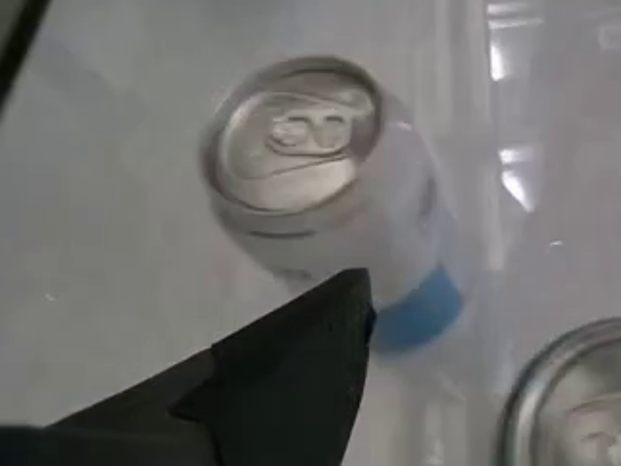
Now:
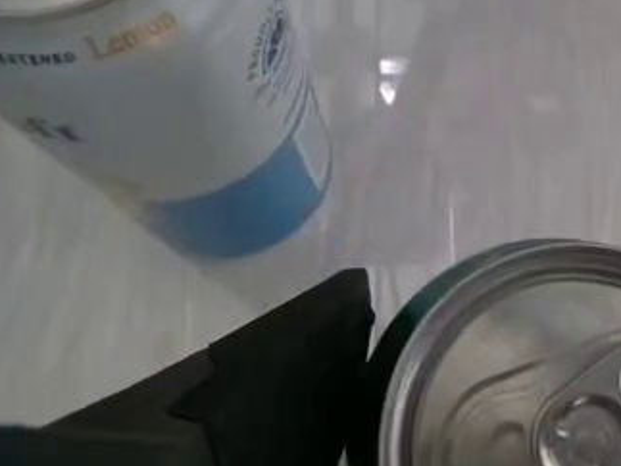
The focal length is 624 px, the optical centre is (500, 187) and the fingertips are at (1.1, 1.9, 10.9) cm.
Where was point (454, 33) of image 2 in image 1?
[566, 122]
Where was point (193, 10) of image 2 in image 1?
[381, 193]
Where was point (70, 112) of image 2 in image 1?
[307, 263]
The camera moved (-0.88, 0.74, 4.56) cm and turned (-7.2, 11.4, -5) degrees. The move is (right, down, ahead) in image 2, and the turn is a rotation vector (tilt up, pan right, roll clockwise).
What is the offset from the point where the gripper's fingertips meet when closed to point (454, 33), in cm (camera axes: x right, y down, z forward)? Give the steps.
In image 1: (566, 122)
Lens distortion: small
With the camera's turn undone = (566, 122) rotated by (7.2, -11.4, 5) degrees = (451, 42)
Shift in y = 42 − 33 = 9 px, too small to triangulate
Depth ≈ 24.3 cm
Right of the camera = (x − centre x) × depth / focal length = (454 − 500) × 24.3 / 624 = -1.8 cm
Down from the camera = (y − centre y) × depth / focal length = (33 − 187) × 24.3 / 624 = -6.0 cm
Offset = (right, down, depth) − fingertips = (-1.8, -6.0, 24.3) − (1.1, 1.9, 10.9) = (-2.9, -7.9, 13.4) cm
Between the fingers? no
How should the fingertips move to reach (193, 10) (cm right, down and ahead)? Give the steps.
In image 1: (381, 193)
Lens distortion: small
With the camera's turn undone = (381, 193) rotated by (7.2, -11.4, 5) degrees = (247, 95)
Shift in y = 95 − 10 = 85 px
Pixels from centre = 95 − 187 = -92 px
Depth = (focal length × move down − pixels from centre × move ahead) / shift = (624 × 0.74 − (-92) × 4.56) / 85 = (461.76 − (-419.52)) / 85 = 881.28 / 85 = 10.4 cm
Right of the camera = (x − centre x) × depth / focal length = (193 − 500) × 10.4 / 624 = -5.1 cm
Down from the camera = (y − centre y) × depth / focal length = (10 − 187) × 10.4 / 624 = -2.9 cm
Offset = (right, down, depth) − fingertips = (-5.1, -2.9, 10.4) − (1.1, 1.9, 10.9) = (-6.2, -4.8, -0.5) cm
Between the fingers? no
